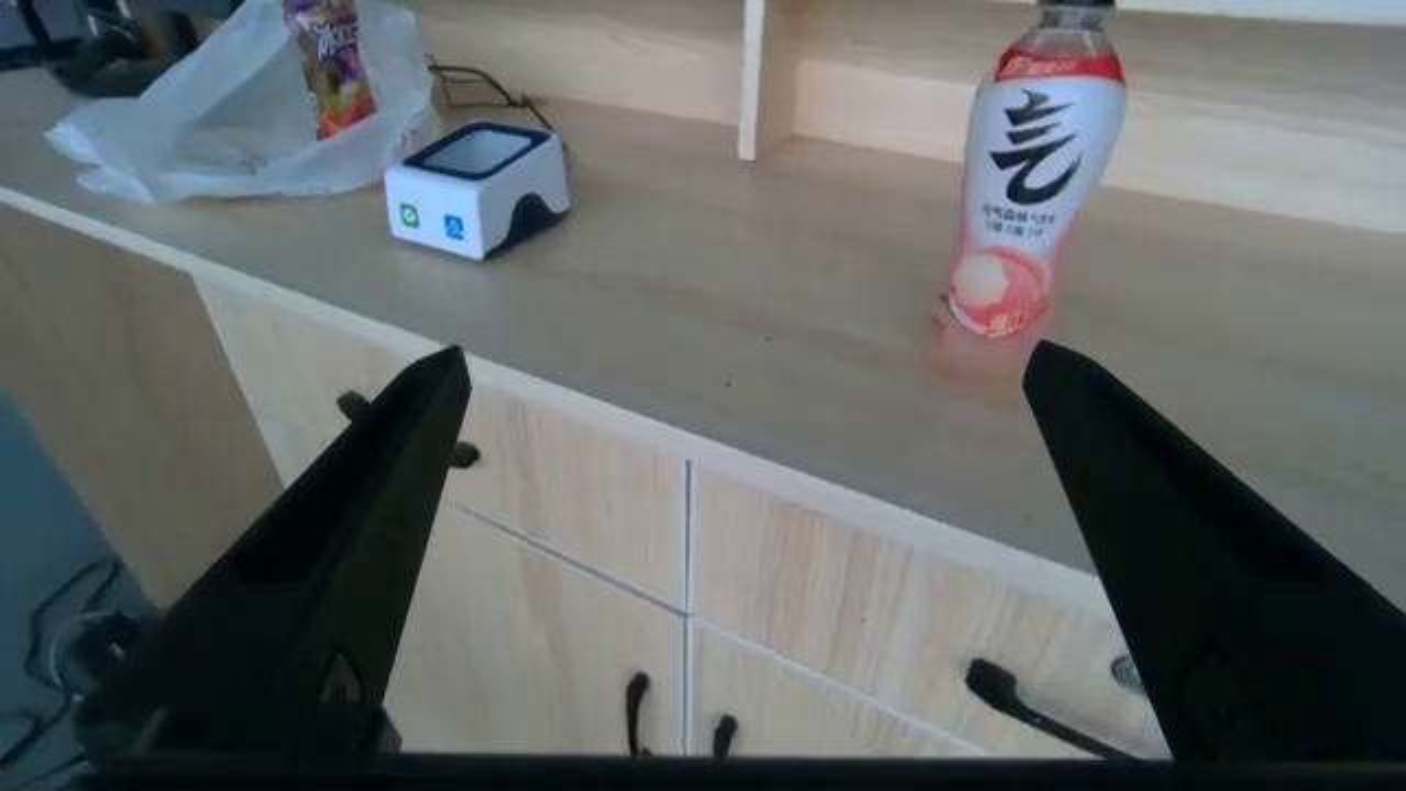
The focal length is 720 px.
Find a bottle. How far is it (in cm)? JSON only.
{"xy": [1046, 108], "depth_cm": 31.3}
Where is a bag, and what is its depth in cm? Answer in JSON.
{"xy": [211, 135], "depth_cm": 74.3}
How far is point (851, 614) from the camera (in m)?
0.382
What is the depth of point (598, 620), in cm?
52.8
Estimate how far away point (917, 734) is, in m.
0.408
